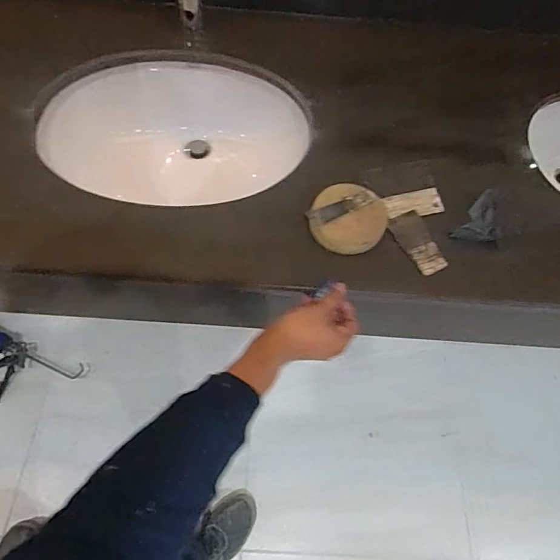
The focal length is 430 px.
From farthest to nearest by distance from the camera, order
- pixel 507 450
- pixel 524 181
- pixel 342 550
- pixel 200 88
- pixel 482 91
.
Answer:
pixel 507 450 > pixel 342 550 > pixel 200 88 > pixel 482 91 > pixel 524 181

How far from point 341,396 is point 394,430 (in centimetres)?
18.2

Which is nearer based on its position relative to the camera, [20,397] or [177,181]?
[177,181]

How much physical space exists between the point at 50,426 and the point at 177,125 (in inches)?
38.28

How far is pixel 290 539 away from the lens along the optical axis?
114.7 centimetres

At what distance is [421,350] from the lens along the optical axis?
134.2 centimetres

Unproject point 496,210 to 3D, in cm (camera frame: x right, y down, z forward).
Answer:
(31.2, -10.1, 61.9)

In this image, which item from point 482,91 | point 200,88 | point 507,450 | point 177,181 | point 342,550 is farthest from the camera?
point 507,450

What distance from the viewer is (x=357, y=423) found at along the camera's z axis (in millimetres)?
1285

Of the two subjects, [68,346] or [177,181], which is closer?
[177,181]

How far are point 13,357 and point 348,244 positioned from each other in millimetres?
1217

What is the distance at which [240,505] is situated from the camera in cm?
109.2

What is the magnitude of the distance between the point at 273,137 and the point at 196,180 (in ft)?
0.618

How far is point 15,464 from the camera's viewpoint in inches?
47.96

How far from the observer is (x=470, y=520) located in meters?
1.151

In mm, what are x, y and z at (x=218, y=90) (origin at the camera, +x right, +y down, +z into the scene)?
(-121, -373, 843)

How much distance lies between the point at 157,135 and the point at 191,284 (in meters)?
0.452

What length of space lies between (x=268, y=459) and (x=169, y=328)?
50.2 cm

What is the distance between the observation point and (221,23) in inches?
34.14

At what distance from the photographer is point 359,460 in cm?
124.3

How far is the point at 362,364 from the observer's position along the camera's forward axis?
4.403 ft

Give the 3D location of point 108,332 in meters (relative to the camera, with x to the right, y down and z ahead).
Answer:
(-0.548, 0.167, 1.370)

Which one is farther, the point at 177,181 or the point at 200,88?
the point at 177,181
